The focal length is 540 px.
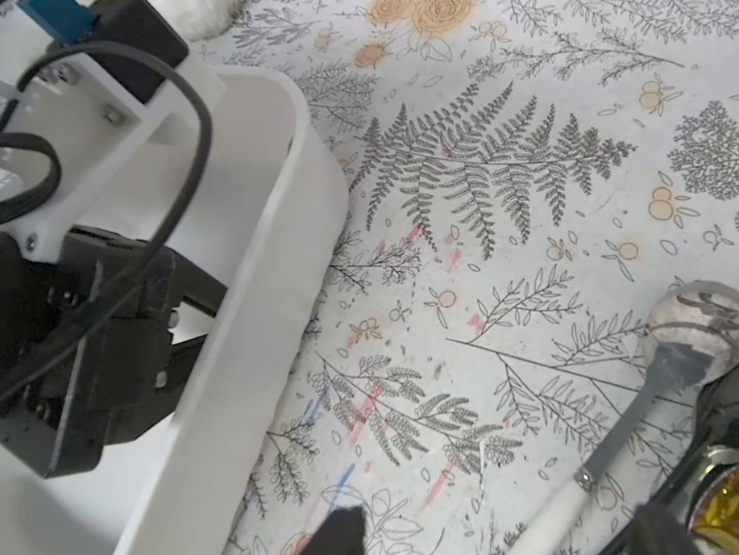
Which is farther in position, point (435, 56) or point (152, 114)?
point (435, 56)

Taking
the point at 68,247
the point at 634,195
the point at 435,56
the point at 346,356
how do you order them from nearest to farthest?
the point at 68,247 → the point at 634,195 → the point at 346,356 → the point at 435,56

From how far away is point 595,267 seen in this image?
0.230 metres

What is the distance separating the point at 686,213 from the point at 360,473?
7.08 inches

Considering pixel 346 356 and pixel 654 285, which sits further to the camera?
pixel 346 356

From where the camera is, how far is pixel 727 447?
16.9 cm

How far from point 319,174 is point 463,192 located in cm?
7.2

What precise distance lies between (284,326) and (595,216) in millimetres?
152

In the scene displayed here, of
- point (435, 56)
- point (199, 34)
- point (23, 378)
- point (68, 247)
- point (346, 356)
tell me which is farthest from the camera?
point (199, 34)

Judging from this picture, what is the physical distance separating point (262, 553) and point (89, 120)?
17.6 cm

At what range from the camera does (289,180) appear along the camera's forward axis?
9.64 inches

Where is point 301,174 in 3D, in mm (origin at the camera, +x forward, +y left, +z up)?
(252, 28, 44)

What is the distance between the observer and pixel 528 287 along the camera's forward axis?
243 mm

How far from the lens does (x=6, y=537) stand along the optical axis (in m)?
0.315

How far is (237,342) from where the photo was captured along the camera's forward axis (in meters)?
0.237

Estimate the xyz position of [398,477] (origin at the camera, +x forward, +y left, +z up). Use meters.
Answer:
(0.242, -0.015, -0.079)

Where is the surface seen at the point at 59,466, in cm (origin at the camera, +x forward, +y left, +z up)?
(19.2, 8.8, -5.1)

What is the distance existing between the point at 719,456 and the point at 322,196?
7.80 inches

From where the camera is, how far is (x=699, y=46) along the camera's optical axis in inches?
9.48

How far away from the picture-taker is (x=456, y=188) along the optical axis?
11.07 inches

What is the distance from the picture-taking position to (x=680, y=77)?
24.0 cm

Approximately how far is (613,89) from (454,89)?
92 millimetres
